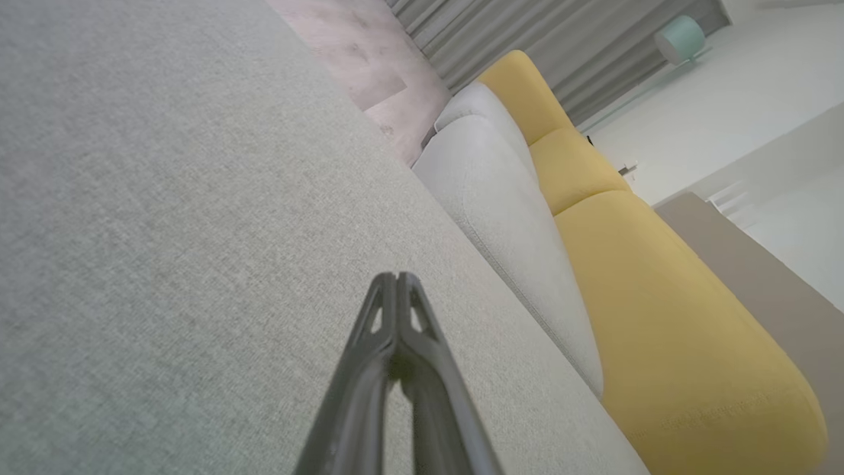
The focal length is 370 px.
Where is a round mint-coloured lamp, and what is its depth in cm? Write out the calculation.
Pixel: (681, 37)
Endpoints: (667, 24), (695, 58)
Size in the image = √((695 − 667)² + (58 − 24)²) = 44 px
Actual size ≈ 30.6 cm
Depth = focal length × actual size ÷ size in the image = 370 × 30.6 ÷ 44 = 257.3 cm
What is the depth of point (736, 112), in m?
1.831
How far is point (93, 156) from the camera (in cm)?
14.4
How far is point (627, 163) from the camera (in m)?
2.215
